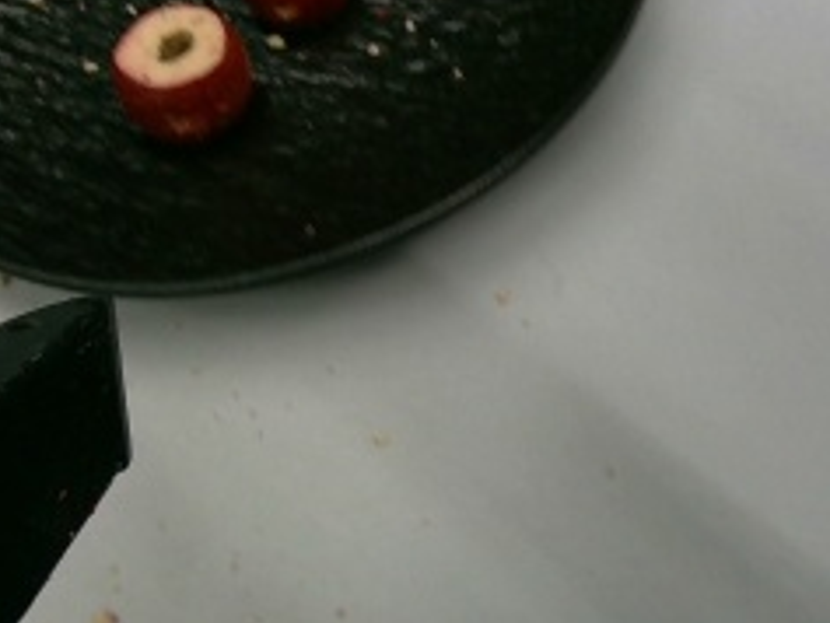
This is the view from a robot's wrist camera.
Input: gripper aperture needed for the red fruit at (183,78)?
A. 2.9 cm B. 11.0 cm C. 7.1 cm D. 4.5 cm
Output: A.
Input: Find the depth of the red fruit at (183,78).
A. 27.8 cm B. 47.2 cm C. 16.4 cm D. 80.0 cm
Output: C.
